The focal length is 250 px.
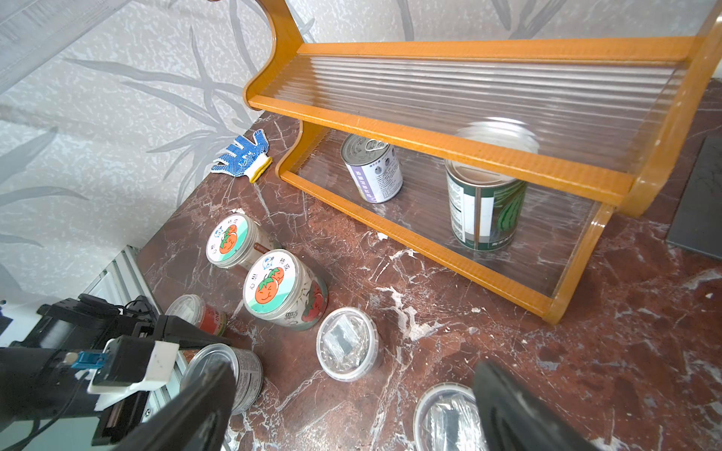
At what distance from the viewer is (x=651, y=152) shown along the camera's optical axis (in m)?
0.146

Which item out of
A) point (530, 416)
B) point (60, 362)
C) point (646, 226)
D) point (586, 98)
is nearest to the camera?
point (530, 416)

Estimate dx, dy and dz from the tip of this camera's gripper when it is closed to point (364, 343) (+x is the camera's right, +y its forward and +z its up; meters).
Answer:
(0.011, 0.172, -0.063)

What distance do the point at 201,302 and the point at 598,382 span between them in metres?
0.486

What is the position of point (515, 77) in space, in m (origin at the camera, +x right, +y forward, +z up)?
(0.154, 0.239, 0.131)

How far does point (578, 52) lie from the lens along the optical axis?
0.711 ft

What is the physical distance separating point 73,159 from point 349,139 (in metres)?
0.620

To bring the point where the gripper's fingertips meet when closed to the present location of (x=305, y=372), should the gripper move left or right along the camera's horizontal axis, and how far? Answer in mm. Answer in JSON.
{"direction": "left", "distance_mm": 64}

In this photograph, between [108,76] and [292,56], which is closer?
[292,56]

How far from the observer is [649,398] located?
0.218 metres

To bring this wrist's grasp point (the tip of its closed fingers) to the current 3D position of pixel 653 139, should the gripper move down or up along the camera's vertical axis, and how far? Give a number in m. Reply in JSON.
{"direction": "up", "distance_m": 0.101}

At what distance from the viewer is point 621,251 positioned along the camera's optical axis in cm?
27.3

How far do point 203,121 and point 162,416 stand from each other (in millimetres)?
789

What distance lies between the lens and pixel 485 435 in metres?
0.090

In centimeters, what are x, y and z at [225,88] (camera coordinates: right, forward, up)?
(-35.3, 70.6, 35.9)

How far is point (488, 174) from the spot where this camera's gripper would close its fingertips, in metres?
0.198

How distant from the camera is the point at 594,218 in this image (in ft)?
0.817

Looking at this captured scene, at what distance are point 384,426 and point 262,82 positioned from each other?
0.491 m

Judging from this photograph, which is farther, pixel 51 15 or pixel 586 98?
pixel 51 15

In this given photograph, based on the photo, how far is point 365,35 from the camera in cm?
63.3

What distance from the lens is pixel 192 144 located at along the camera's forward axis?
2.280ft

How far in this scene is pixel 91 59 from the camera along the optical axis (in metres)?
0.516

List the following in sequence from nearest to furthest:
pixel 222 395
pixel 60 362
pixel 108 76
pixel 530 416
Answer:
1. pixel 530 416
2. pixel 222 395
3. pixel 60 362
4. pixel 108 76

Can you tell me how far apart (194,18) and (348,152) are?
0.575 meters

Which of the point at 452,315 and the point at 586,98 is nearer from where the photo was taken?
the point at 586,98

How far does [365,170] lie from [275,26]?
10.93 inches

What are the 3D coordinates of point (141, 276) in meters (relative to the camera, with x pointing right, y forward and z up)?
(-0.483, 0.578, -0.105)
